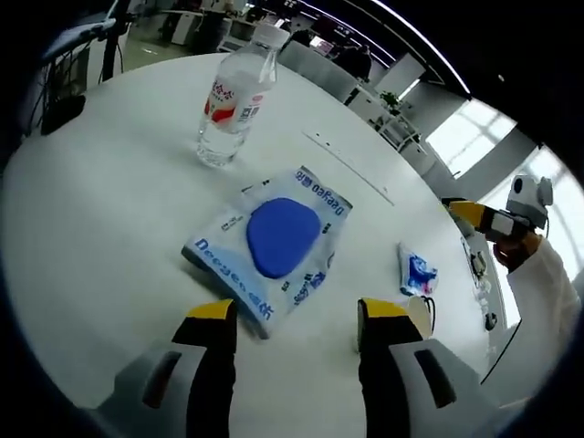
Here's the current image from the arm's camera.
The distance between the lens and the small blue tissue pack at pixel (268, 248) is 19.1 centimetres.
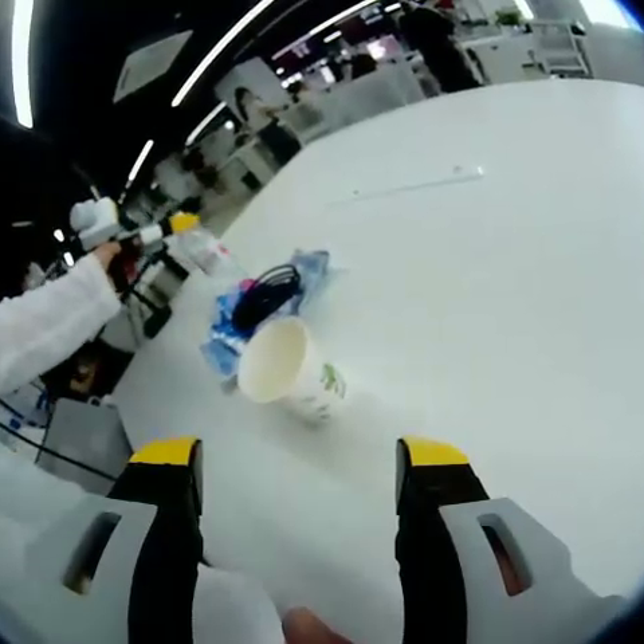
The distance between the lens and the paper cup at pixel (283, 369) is 22.2 centimetres.
